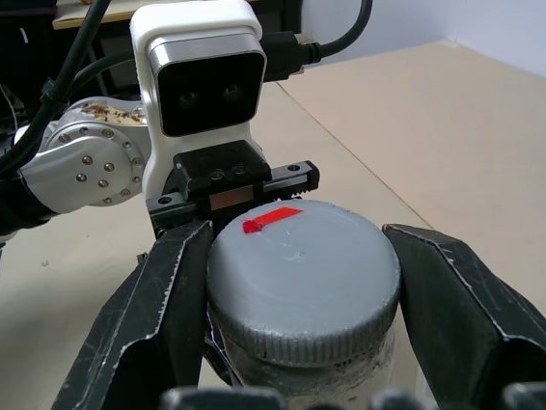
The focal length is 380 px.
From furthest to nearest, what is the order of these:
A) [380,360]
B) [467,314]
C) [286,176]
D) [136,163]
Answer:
[136,163] > [286,176] > [380,360] > [467,314]

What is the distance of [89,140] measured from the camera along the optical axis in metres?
0.213

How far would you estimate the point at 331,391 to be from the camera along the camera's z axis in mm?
84

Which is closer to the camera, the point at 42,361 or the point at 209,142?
the point at 209,142

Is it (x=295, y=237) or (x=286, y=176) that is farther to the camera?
(x=286, y=176)

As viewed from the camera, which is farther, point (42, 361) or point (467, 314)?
point (42, 361)

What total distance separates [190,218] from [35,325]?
24.6 cm

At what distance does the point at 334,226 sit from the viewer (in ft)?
0.335

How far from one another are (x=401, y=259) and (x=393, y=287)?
0.036 feet

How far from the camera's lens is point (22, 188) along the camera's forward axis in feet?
0.719

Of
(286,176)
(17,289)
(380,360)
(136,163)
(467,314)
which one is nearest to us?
(467,314)

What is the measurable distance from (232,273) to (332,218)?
3.2 centimetres

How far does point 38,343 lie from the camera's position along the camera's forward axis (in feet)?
0.977

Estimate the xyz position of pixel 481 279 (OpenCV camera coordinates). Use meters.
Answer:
(0.037, 0.013, 0.068)

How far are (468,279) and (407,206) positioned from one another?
14.60 inches

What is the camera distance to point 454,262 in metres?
0.072

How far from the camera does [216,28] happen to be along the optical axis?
0.136 m

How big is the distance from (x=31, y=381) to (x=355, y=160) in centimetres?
40.2

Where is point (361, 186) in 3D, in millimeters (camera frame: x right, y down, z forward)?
(104, -22, 449)

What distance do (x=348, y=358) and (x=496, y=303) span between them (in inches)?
1.22

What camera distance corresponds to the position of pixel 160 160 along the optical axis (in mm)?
165

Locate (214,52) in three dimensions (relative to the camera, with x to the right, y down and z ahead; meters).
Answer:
(-0.020, -0.053, 0.132)

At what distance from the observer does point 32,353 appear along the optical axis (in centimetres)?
29.2
